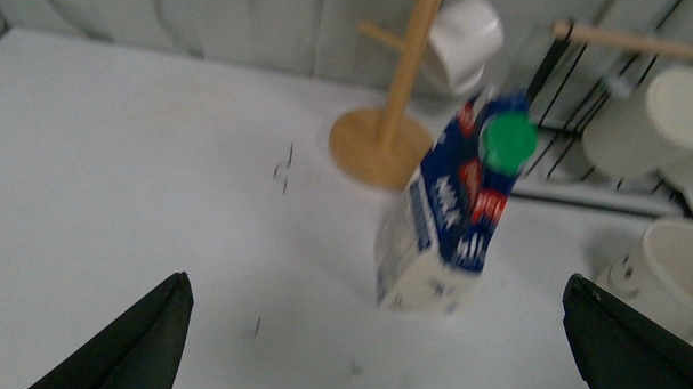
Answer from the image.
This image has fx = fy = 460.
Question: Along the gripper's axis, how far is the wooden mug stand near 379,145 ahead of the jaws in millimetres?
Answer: 385 millimeters

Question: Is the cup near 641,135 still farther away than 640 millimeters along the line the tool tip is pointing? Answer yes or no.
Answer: no

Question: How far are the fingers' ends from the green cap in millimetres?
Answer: 190 millimeters

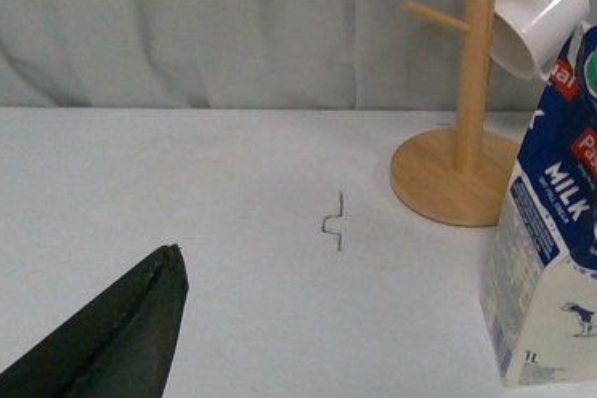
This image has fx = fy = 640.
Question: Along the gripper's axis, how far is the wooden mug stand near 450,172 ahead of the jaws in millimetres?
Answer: 359 millimeters

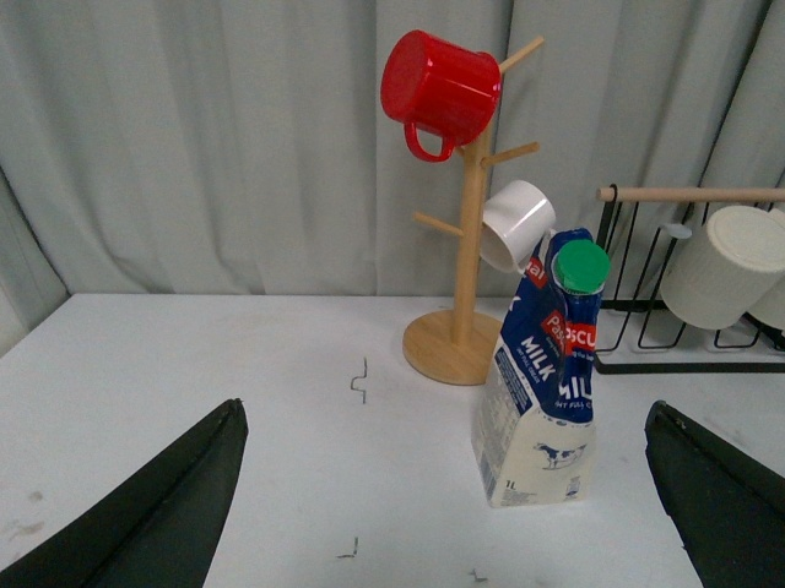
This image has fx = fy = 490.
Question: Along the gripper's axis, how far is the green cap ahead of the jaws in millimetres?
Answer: 175 millimeters

